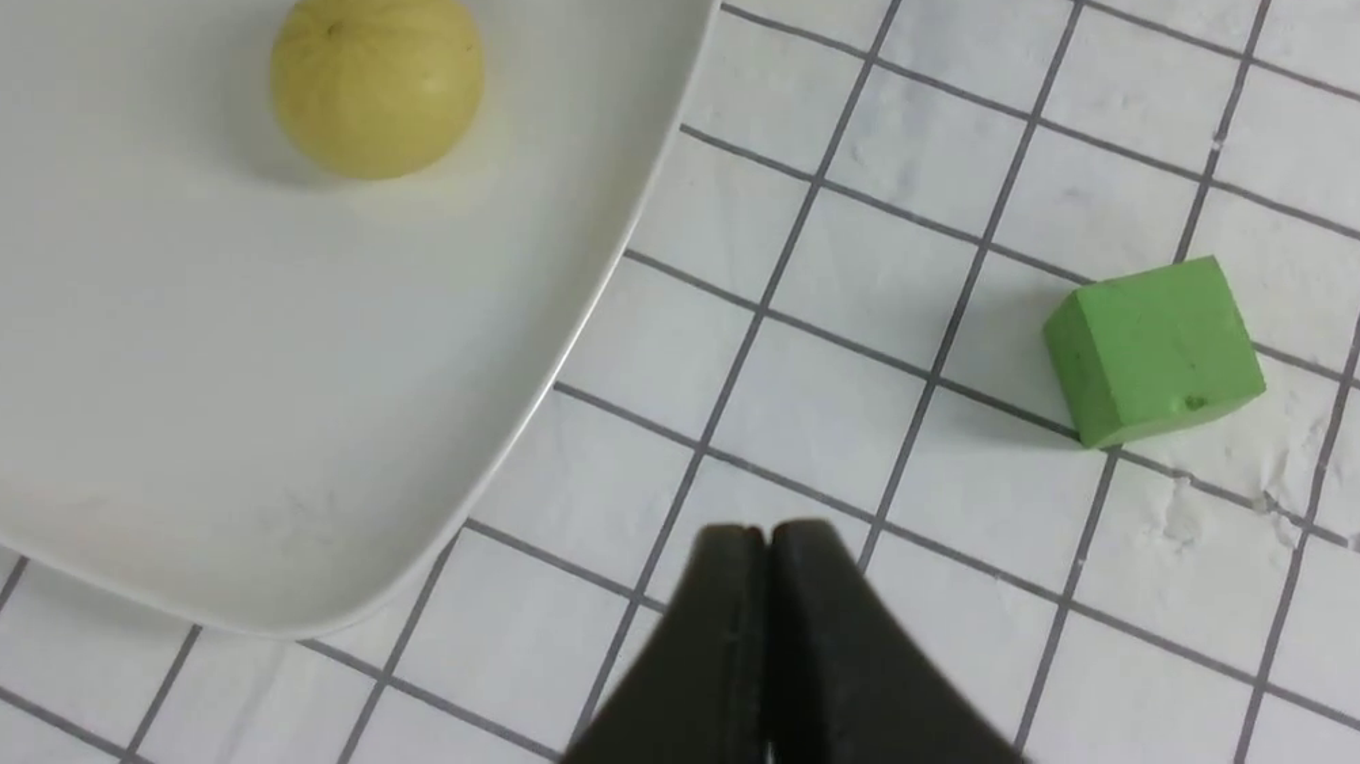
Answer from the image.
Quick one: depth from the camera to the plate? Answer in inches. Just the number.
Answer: 12.6
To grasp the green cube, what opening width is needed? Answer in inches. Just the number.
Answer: 1.8
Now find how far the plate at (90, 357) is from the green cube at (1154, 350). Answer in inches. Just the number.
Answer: 10.5
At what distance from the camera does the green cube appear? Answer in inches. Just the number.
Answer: 11.2
